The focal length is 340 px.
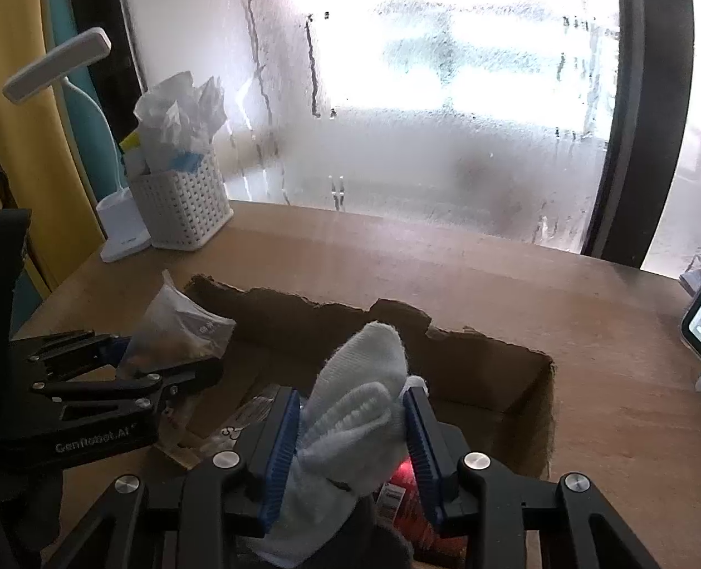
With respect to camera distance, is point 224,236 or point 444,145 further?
point 224,236

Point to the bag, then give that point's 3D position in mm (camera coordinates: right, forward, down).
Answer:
(177,331), at (-97, 174, 25)

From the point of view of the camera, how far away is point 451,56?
0.305m

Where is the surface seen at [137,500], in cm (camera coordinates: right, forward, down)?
(-4.7, 5.3, 4.6)

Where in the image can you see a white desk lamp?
(60, 64)

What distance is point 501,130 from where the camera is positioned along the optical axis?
1.119ft

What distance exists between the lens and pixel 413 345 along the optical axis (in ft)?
0.633

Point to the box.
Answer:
(495,381)

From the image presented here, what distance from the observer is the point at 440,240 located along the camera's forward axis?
14.56 inches

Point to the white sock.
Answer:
[356, 409]

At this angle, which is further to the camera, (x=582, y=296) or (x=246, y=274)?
(x=246, y=274)

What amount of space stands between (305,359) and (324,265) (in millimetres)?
128

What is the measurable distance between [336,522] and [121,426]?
8.9cm

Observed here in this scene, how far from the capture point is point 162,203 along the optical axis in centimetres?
35.5

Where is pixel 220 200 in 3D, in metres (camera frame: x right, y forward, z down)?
(-0.170, 0.419, -0.112)

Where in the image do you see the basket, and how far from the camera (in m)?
(183, 203), 0.357 m

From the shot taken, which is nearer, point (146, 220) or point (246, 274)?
point (246, 274)

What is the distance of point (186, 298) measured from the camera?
0.602 ft

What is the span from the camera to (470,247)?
1.163 feet

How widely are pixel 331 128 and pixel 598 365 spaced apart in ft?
1.333

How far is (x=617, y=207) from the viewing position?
29.0cm

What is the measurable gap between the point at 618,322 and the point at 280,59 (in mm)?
490
